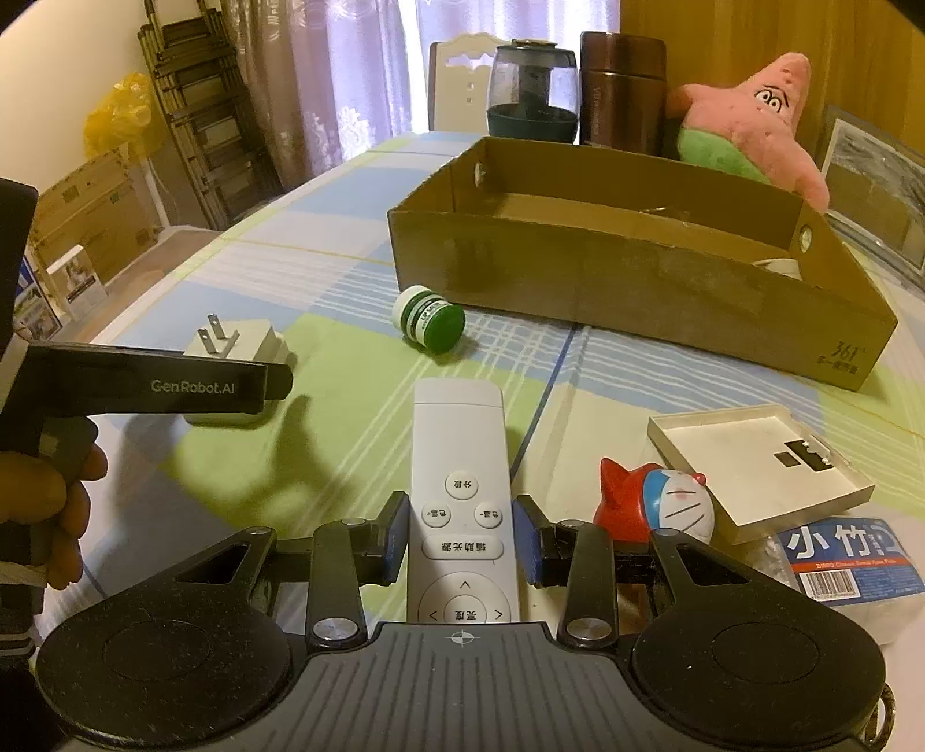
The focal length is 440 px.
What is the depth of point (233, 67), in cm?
142.8
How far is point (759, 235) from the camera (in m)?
0.34
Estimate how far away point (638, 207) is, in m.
0.37
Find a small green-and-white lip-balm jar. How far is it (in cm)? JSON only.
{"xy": [429, 317], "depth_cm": 23.0}
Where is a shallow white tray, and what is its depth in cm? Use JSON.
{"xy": [758, 463], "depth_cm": 16.1}
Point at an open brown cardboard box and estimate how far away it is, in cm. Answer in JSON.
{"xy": [636, 283], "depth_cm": 22.1}
